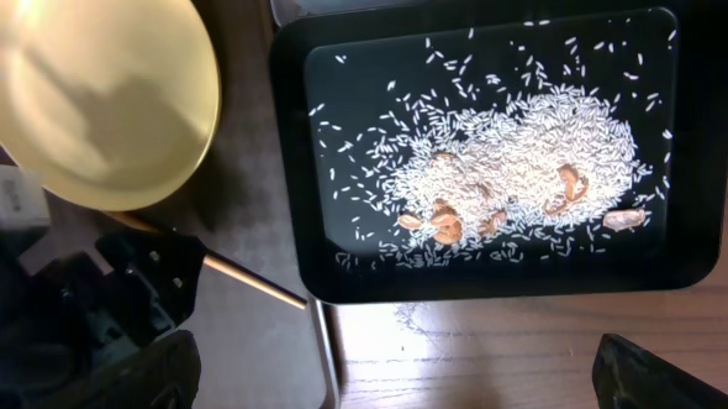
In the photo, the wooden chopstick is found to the left of the gripper.
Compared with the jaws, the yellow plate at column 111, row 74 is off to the left.
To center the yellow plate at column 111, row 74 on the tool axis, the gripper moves 0.210m left and 0.047m up.
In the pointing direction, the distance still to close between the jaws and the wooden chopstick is 0.221m.
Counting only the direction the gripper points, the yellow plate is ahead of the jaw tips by 0.240m.
